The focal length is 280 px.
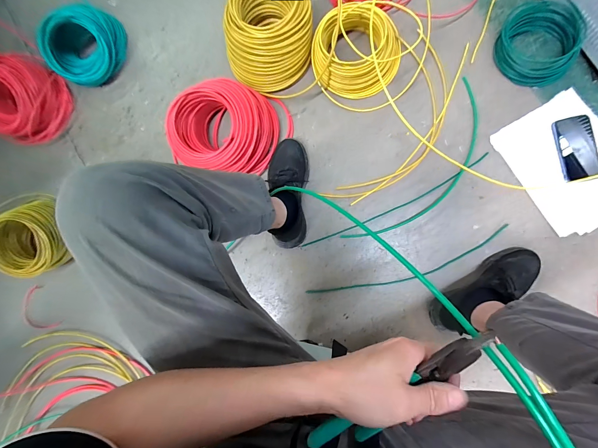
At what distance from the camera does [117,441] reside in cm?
21.8

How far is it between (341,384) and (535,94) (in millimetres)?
848

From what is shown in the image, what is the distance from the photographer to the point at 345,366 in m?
0.242

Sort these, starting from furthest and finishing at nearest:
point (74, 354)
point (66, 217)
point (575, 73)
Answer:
point (74, 354) > point (575, 73) > point (66, 217)

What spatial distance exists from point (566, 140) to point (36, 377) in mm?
1504

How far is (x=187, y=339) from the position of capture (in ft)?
0.998

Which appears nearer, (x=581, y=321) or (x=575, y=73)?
(x=581, y=321)

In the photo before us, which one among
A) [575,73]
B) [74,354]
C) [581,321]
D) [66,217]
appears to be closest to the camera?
[66,217]

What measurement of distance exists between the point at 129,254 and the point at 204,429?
16.5 cm

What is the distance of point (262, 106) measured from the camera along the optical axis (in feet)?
2.352

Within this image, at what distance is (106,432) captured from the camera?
22.2 cm

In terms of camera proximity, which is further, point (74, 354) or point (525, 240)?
point (74, 354)

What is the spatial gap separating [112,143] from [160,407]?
878 mm

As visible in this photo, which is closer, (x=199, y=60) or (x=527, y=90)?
(x=527, y=90)

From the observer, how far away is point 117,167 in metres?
0.283

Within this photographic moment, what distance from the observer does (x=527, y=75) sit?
645 mm

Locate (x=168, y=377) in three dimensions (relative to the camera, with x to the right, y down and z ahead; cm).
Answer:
(-12.0, 14.3, 26.0)

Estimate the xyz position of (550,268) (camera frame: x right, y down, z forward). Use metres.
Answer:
(0.610, 0.107, 0.640)

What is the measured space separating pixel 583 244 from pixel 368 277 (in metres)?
0.511

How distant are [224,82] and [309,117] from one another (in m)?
0.233

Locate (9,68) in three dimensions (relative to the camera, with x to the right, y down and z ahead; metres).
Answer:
(-0.801, -0.432, 0.806)

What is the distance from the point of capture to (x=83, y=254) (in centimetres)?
26.7

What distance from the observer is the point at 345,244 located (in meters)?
0.732
